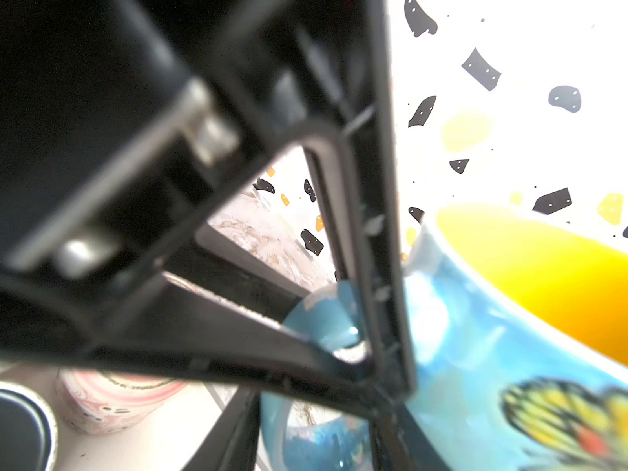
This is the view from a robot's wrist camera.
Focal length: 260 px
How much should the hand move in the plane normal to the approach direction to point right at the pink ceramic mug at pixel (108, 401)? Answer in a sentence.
Move 12.0 centimeters to the left and 6.5 centimeters down.
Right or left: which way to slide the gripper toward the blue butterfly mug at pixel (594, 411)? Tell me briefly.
My answer: right.
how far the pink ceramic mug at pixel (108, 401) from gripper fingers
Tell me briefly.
Something like 14.1 centimeters.
